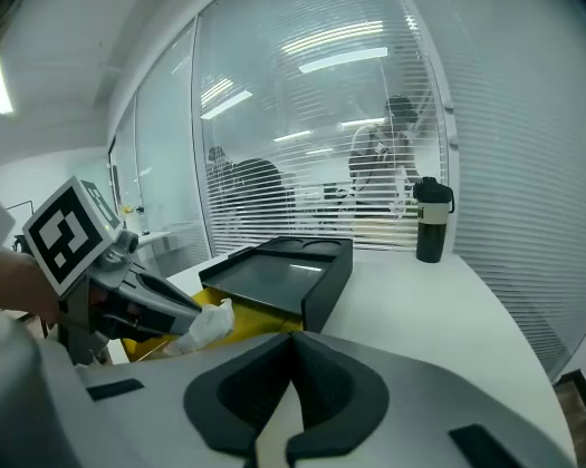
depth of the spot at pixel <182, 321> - 12.9cm
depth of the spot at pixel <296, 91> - 50.1cm
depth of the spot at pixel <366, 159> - 46.6cm
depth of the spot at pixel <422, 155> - 38.7cm
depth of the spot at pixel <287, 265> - 29.8cm
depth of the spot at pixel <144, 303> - 10.5cm
